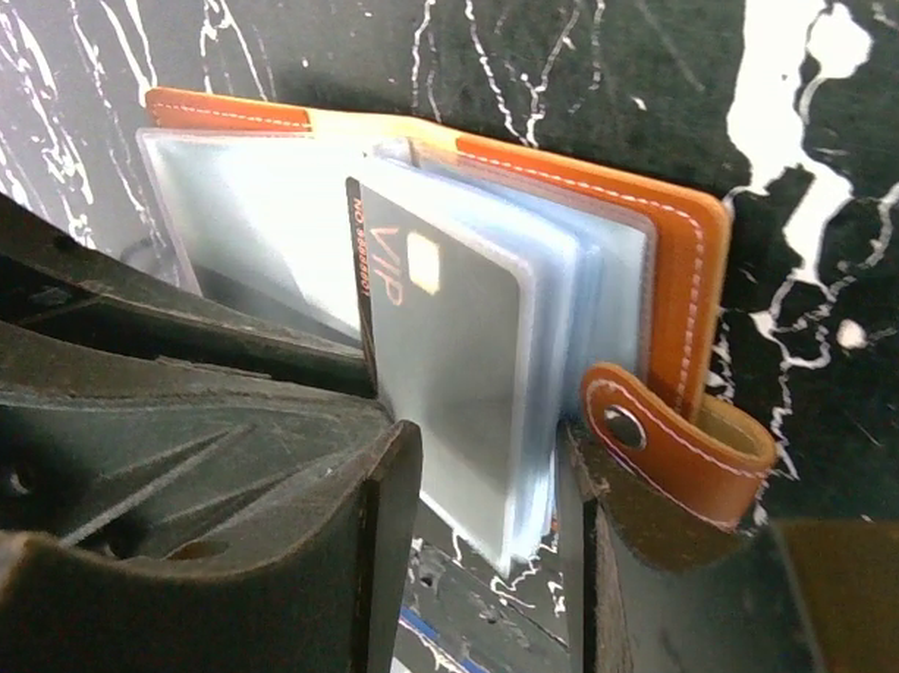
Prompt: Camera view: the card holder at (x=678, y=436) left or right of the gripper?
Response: right

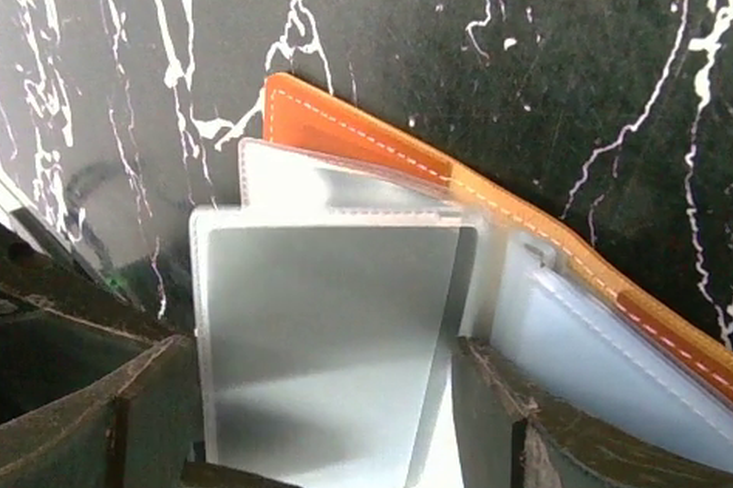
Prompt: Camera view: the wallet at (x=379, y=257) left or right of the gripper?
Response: right

